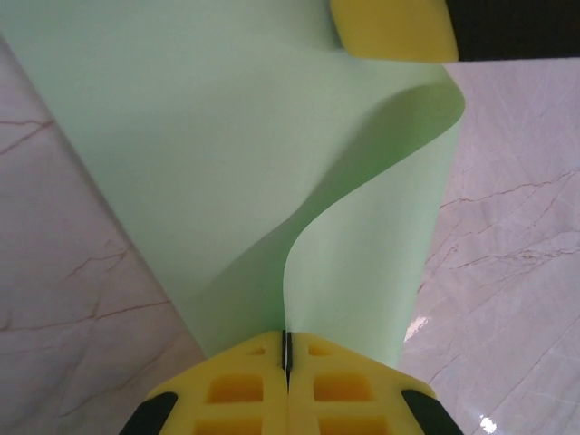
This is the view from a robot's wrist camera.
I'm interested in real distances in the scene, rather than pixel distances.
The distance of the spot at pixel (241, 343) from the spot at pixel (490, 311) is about 11 cm.
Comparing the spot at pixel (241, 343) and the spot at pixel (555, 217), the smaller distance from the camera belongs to the spot at pixel (241, 343).
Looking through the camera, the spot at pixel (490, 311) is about 14 cm away.
